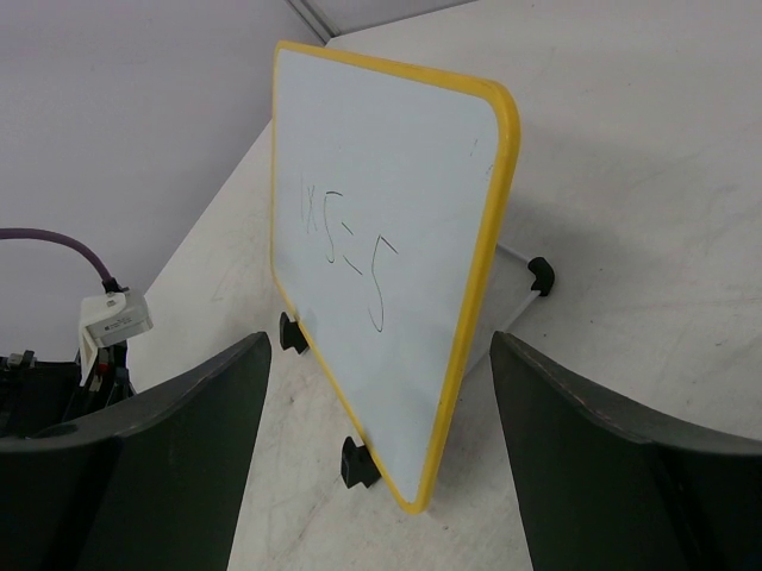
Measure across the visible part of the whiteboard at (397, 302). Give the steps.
Physical size: about 21.9 cm
Endpoints: (394, 496), (401, 63)
Size in the image = sqrt((401 - 394)^2 + (496 - 63)^2) = 433 px
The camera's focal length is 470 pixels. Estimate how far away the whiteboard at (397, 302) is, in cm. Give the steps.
Depth = focal length * physical size / size in the image = 470 * 21.9 / 433 = 23.8 cm
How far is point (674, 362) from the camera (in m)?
0.219
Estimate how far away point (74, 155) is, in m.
0.709
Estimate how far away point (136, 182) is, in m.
0.765
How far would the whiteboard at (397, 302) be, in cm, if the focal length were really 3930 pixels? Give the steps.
Depth = focal length * physical size / size in the image = 3930 * 21.9 / 433 = 198.8 cm
